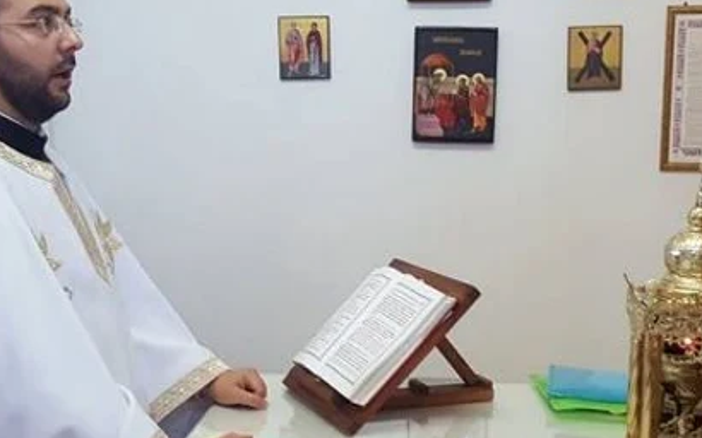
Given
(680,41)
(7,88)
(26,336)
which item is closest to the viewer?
(26,336)

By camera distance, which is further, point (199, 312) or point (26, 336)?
point (199, 312)

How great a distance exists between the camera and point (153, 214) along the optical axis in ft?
11.4

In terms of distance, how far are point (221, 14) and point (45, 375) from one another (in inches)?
66.8

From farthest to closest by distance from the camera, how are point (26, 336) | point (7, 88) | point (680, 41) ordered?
point (680, 41) > point (7, 88) > point (26, 336)

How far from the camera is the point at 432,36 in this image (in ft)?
10.8

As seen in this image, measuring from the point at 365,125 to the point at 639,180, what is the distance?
79 cm

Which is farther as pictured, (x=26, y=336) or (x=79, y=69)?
(x=79, y=69)

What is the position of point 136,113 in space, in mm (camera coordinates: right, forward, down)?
(-621, 3424, -304)

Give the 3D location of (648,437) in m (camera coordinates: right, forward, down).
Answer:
(0.40, 1.58, 0.29)

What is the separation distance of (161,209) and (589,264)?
125cm

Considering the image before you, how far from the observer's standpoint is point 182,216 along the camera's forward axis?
3.46 m

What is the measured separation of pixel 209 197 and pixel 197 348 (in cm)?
109

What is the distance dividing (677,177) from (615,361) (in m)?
0.56

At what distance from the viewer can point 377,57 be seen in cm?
334

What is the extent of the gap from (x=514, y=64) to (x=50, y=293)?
5.66 feet

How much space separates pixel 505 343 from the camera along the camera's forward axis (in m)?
3.42

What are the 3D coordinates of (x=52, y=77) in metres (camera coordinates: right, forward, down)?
(-0.58, 2.29, -0.27)

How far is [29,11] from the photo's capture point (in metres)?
2.27

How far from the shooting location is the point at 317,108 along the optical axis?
338 centimetres

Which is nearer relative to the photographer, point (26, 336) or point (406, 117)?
point (26, 336)

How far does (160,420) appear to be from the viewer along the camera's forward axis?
7.68 feet

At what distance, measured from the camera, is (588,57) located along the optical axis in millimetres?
3265
